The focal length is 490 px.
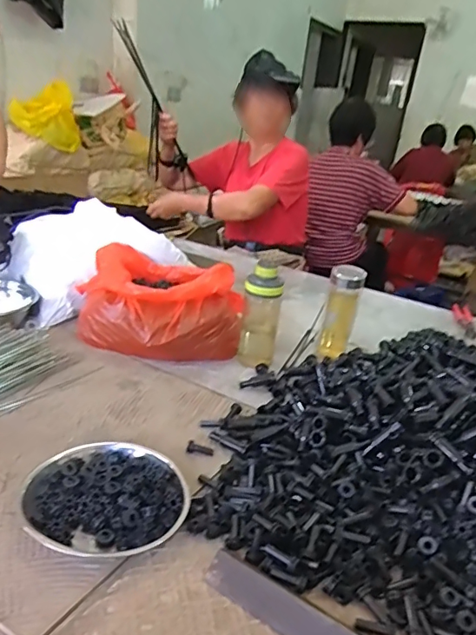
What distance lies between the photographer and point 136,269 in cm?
105.0

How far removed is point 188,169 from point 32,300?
1.10 metres

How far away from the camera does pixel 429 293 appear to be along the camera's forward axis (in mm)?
2794

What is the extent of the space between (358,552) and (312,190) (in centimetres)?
194.6

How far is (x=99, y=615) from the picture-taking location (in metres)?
0.43

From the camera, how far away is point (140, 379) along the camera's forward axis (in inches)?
33.58

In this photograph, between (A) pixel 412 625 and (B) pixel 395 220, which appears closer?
(A) pixel 412 625

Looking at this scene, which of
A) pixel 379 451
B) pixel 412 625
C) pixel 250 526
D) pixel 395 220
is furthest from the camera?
pixel 395 220

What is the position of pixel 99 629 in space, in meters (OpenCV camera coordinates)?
(-0.127, 0.286, 0.415)

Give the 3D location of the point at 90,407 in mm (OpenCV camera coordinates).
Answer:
(-230, 142, 749)

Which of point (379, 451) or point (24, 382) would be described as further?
point (24, 382)

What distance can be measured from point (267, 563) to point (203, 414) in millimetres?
310

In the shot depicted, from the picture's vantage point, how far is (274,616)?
1.451 ft

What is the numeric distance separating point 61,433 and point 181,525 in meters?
0.26

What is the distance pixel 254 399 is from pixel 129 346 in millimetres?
248

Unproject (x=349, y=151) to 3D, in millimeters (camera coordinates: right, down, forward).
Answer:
(513, -751, 2377)

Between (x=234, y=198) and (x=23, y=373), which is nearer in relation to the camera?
(x=23, y=373)

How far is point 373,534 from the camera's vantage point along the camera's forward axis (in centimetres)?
52.4

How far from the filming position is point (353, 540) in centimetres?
52.1

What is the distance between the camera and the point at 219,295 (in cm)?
97.3

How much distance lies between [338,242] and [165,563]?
6.604ft

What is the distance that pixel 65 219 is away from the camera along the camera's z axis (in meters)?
1.23

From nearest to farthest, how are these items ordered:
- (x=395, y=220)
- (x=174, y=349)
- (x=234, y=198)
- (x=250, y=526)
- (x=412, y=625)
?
(x=412, y=625) < (x=250, y=526) < (x=174, y=349) < (x=234, y=198) < (x=395, y=220)
